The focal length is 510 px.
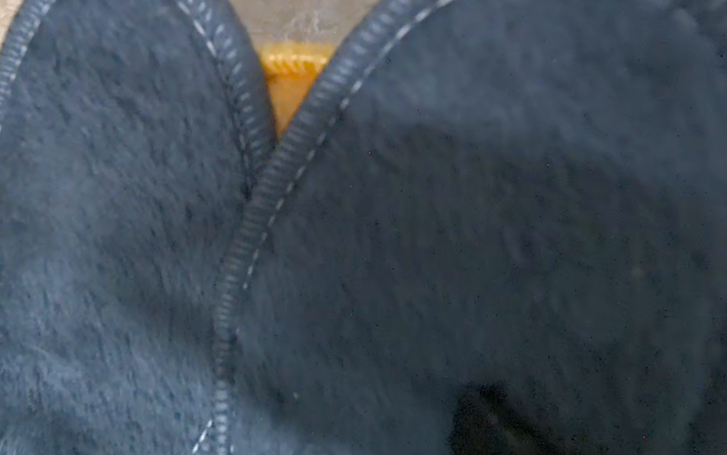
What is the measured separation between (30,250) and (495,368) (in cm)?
10.0

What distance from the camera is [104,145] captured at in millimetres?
98

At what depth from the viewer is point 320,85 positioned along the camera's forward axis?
8.5 centimetres

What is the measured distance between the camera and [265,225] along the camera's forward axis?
3.76 inches

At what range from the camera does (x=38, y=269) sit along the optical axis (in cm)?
11.0

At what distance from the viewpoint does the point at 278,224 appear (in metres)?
0.095

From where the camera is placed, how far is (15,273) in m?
0.111

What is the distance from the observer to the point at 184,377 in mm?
114

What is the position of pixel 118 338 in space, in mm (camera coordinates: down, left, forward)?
(25, 56, 113)

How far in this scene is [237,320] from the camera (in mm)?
103

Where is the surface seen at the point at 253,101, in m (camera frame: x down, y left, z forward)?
(-0.022, 0.020, 0.093)

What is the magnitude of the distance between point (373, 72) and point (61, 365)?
9.9 centimetres

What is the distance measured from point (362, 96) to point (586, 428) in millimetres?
58

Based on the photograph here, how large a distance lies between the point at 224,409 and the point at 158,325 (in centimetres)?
2.1

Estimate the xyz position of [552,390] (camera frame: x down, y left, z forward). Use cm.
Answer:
(2.3, -2.7, 9.7)

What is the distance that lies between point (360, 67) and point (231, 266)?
43 millimetres

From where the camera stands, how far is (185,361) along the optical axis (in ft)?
0.368
